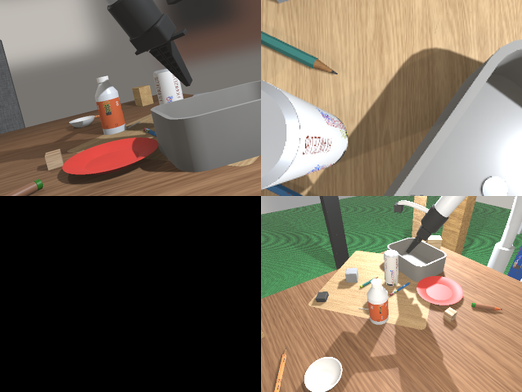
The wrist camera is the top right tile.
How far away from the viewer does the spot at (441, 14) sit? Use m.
roughly 0.272 meters
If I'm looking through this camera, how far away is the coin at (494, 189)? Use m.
roughly 0.235 meters
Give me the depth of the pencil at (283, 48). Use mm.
roughly 257 millimeters
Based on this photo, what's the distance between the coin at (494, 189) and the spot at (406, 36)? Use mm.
roughly 173 millimeters
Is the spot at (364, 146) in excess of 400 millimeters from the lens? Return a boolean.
false
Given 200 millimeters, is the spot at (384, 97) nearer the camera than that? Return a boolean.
false
